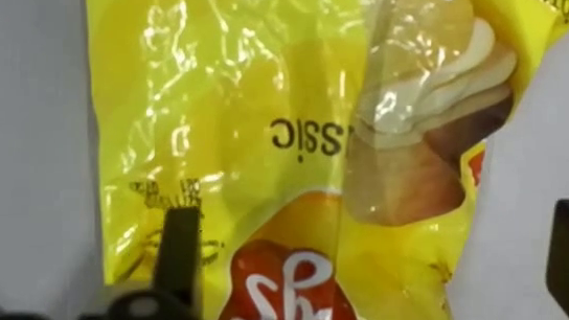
distance camera the spot at pixel column 487, row 164
[centimetres] Roughly is fine. Spell it out.
Twenty-three centimetres.
Camera-to-spot at pixel column 115, row 231 range? [centimetres] Roughly is fine. Spell it out.
Nineteen centimetres.
Depth comparison between the spot at pixel column 228, row 231 and the spot at pixel column 179, row 231: which is farther?
The spot at pixel column 228, row 231.
Which object lies further away from the lens, the spot at pixel column 461, row 207 or the spot at pixel column 325, row 42?
The spot at pixel column 461, row 207.
How far off is the spot at pixel column 228, row 231 from the spot at pixel column 325, row 42? [centimetres] Roughly is fine. Spell it out.
Five centimetres.
I'd like the distance from the camera to the spot at pixel column 392, row 3. [centimetres] Roughly is fine. Spell it out.
Seventeen centimetres.
